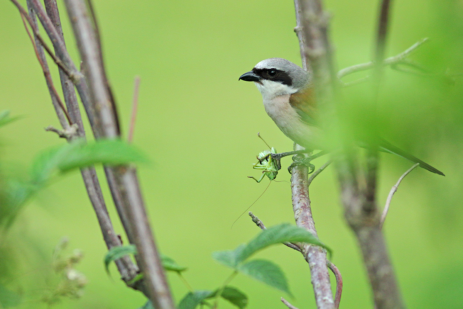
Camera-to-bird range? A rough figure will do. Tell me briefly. 41 cm from the camera.
